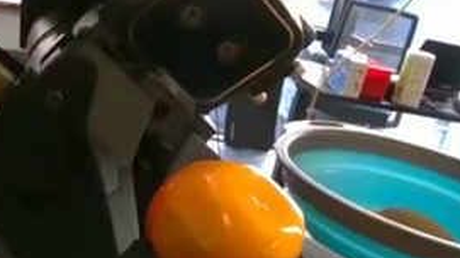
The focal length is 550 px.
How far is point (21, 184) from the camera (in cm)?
15.4
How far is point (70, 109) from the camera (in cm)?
15.2
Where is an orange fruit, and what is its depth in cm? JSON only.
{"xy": [224, 224], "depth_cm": 9.1}
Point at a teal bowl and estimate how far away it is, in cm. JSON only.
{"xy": [357, 172], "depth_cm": 43.8}
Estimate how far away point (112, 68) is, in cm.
15.3
